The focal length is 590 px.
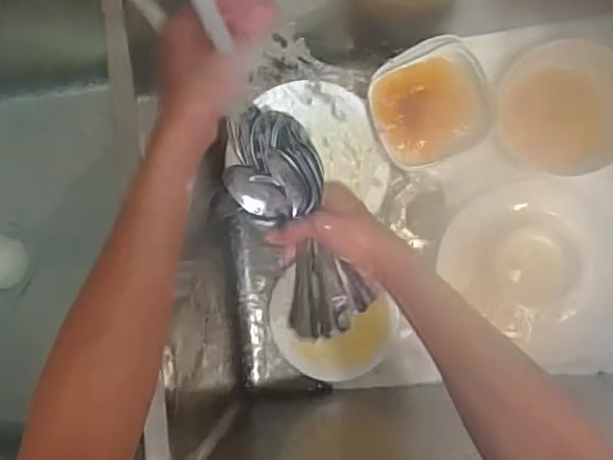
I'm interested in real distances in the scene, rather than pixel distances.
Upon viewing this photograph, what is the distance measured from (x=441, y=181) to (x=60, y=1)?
58.3 centimetres

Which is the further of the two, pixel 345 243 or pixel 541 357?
pixel 541 357

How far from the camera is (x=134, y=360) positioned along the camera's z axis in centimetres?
38.7

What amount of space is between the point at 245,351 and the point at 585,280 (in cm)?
51.2

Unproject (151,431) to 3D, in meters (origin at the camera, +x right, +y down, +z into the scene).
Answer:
(-0.151, 0.197, 0.566)

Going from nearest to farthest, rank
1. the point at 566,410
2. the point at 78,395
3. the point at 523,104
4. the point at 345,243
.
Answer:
the point at 78,395, the point at 566,410, the point at 345,243, the point at 523,104

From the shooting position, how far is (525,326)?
2.848 feet

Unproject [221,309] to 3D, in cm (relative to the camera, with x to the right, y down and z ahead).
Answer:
(-13.4, 12.5, 92.0)

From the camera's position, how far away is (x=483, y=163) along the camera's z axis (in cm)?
87.6

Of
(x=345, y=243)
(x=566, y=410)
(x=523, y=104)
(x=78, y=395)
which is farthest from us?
(x=523, y=104)

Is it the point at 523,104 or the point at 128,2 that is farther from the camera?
the point at 523,104

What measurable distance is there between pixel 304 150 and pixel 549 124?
1.516ft

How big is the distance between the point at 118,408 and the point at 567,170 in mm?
709

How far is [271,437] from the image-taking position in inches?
36.34

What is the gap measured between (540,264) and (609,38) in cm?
33.8

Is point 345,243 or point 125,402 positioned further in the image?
point 345,243

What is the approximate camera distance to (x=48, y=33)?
2.433 feet

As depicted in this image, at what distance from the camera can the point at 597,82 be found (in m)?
0.821

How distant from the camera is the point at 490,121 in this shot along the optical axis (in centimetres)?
86.3

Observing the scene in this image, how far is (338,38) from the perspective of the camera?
36.51 inches

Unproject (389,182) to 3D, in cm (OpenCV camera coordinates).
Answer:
(12.8, -7.4, 91.3)

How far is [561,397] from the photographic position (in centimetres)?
40.9

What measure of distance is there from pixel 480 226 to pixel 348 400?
32.7 centimetres
